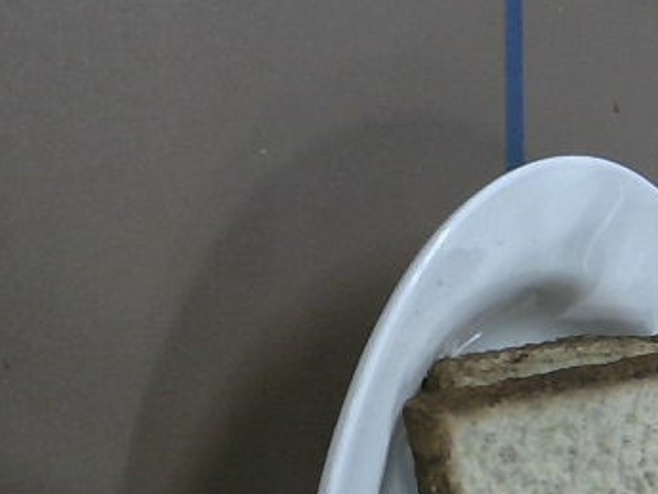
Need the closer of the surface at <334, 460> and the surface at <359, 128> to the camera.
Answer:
the surface at <334, 460>
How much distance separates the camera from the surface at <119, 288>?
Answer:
about 175 mm
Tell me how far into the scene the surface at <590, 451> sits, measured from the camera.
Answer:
about 205 mm
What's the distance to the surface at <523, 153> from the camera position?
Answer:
about 284 mm
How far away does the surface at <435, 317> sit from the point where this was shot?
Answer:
about 201 mm
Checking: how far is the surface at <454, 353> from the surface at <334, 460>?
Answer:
about 71 mm
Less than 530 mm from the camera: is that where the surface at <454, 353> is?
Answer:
yes
